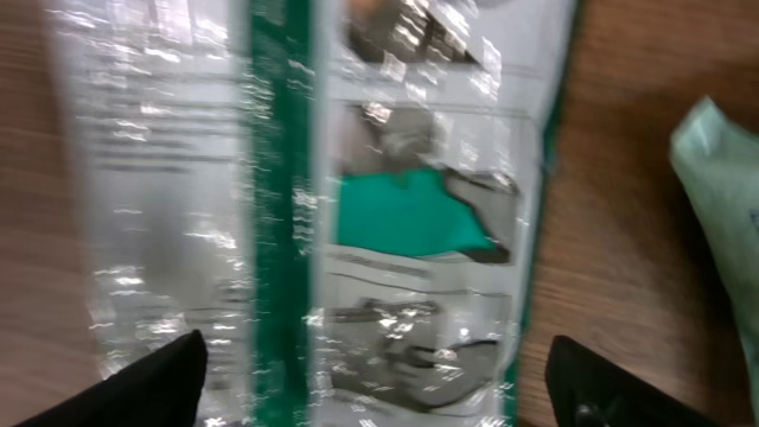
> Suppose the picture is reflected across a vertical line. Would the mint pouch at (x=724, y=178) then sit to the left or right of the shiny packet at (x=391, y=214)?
left
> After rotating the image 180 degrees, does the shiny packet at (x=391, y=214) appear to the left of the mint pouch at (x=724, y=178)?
no
